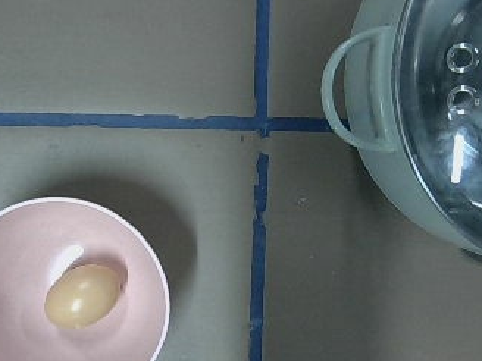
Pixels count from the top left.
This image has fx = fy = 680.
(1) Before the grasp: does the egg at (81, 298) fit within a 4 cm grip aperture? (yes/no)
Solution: No
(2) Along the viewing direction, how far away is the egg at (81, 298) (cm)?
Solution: 48.7 cm
